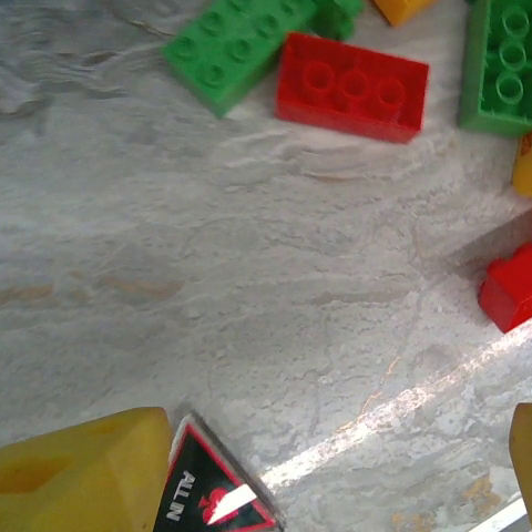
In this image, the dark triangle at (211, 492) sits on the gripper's left.
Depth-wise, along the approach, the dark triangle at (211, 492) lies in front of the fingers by 5.6 cm.
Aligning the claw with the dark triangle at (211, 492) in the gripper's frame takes 5.4 cm left and 9.5 cm down.
